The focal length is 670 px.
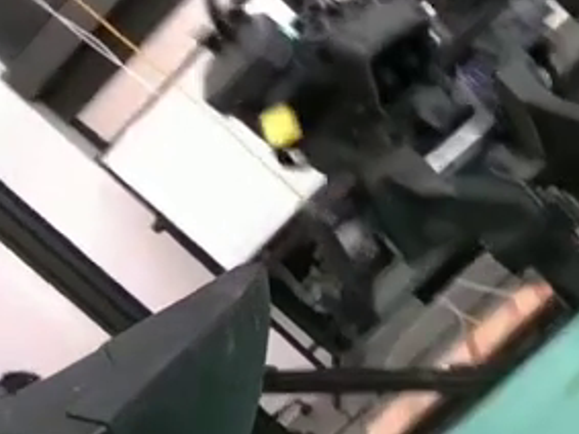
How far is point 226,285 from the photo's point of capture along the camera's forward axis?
97 millimetres

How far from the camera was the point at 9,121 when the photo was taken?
3465 mm

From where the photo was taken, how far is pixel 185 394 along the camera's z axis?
76 millimetres

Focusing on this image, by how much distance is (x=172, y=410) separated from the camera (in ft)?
0.24

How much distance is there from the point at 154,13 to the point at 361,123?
326.8cm

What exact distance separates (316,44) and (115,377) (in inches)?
12.94

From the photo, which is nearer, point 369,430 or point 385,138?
point 385,138

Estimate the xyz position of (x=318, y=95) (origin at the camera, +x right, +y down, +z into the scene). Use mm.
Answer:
(18, -72, 391)

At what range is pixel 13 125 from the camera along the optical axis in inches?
136.48

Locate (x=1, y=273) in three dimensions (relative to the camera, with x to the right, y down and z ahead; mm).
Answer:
(-1204, 233, 3094)

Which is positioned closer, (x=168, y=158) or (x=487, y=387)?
(x=487, y=387)

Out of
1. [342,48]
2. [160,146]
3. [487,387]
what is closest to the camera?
[342,48]

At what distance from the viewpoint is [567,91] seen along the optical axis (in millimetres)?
914

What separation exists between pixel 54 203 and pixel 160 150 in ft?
1.79

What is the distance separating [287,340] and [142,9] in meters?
1.91

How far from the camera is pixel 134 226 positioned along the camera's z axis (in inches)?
139.18

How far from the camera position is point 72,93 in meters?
3.54

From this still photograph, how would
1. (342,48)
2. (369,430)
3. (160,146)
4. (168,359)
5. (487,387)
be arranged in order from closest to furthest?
1. (168,359)
2. (342,48)
3. (487,387)
4. (369,430)
5. (160,146)

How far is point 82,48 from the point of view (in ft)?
11.37

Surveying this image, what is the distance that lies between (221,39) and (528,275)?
19.68 inches

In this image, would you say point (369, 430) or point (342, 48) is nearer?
point (342, 48)

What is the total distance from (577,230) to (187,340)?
718mm

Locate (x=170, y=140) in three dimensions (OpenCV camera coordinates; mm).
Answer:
(-565, -385, 3411)
